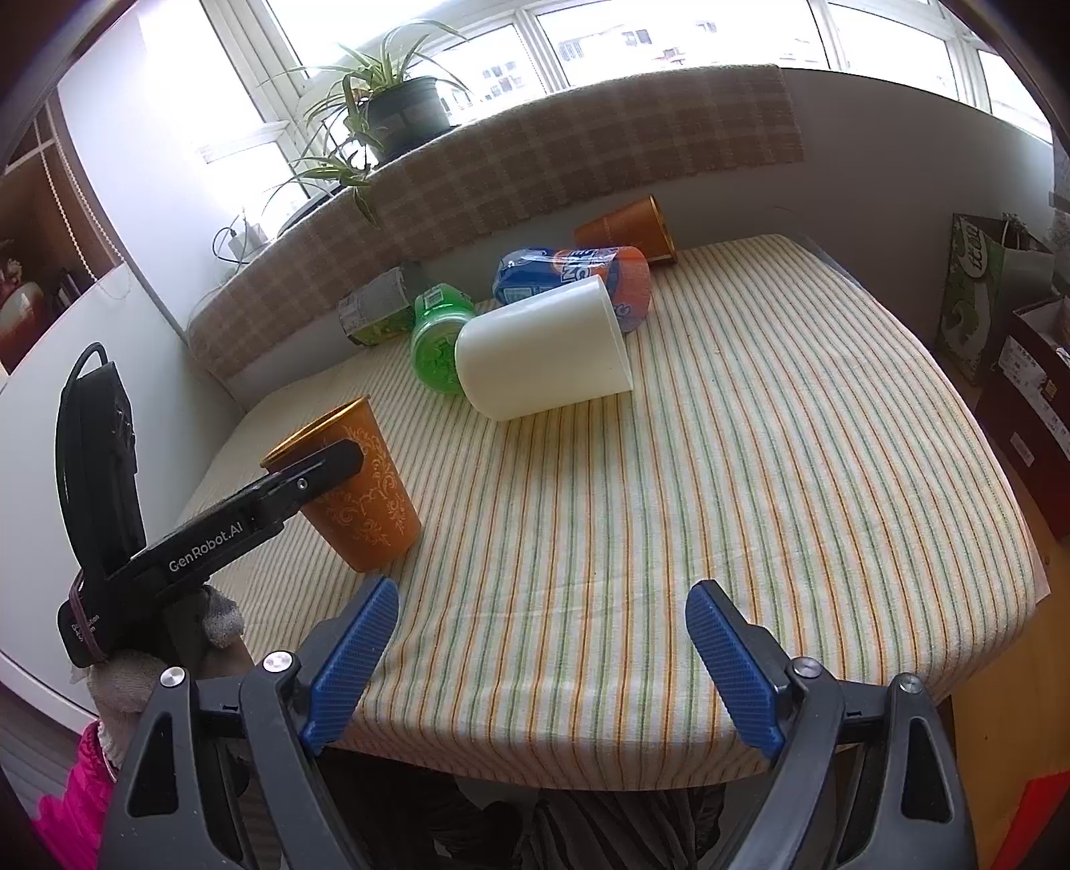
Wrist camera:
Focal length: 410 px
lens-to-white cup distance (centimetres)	22.2
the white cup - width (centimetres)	6.7
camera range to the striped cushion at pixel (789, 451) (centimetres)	18.6
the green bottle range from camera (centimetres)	30.3
